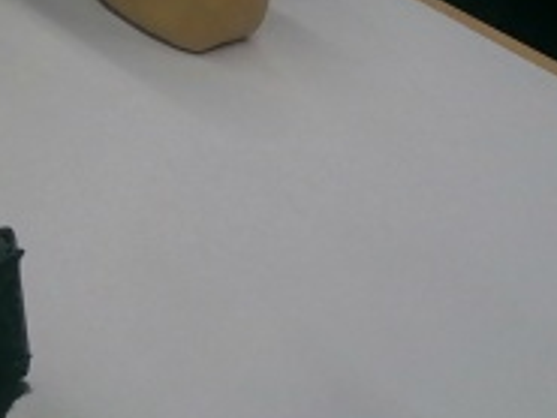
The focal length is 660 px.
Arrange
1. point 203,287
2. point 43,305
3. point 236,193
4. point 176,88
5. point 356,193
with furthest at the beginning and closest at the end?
1. point 176,88
2. point 356,193
3. point 236,193
4. point 203,287
5. point 43,305

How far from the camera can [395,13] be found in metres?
0.423

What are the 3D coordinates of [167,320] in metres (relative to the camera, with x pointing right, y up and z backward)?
(-0.030, -0.030, -0.173)

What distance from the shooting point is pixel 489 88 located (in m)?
0.369

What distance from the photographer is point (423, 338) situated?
0.196m

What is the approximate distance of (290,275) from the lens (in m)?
0.201

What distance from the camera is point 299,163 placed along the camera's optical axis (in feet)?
0.826

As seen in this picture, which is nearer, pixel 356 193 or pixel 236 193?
pixel 236 193

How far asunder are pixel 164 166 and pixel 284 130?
2.44 inches

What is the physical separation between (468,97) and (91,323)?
0.252 metres

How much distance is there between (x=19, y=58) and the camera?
252 mm

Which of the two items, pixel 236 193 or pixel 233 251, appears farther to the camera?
pixel 236 193

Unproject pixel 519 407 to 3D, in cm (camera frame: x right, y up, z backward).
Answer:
(6.8, -5.6, -18.6)

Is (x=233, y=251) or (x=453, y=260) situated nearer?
(x=233, y=251)

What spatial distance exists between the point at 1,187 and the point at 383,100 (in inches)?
7.33

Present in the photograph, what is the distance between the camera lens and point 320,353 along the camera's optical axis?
18.0 cm

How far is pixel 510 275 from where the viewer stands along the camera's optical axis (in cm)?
23.5

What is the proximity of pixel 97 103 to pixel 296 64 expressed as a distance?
0.112m

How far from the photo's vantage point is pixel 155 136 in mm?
237

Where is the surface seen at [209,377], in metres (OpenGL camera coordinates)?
(-0.017, -0.042, -0.163)

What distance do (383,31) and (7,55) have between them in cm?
22.3

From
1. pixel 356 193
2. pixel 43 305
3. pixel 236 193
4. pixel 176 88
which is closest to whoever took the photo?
pixel 43 305
